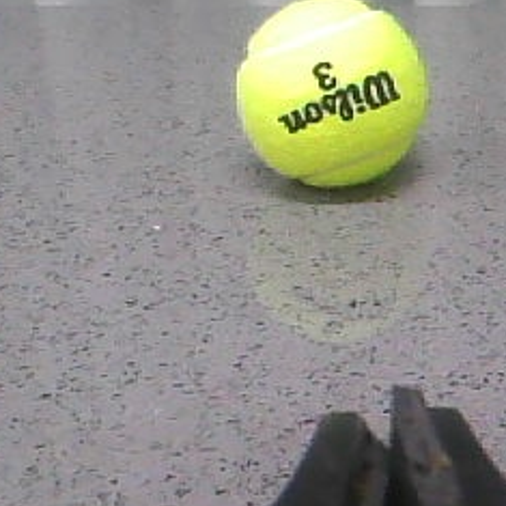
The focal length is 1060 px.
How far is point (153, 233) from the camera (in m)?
0.351
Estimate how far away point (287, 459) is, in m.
0.243
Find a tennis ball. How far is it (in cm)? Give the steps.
Pixel: (332, 91)
Edges: (235, 91), (427, 91)
Size in pixels = 427 - 235 = 192 px
True size ≈ 6.6 cm
Depth = focal length * true size / size in pixels = 1060 * 6.6 / 192 = 36.4 cm
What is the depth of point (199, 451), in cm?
24.6
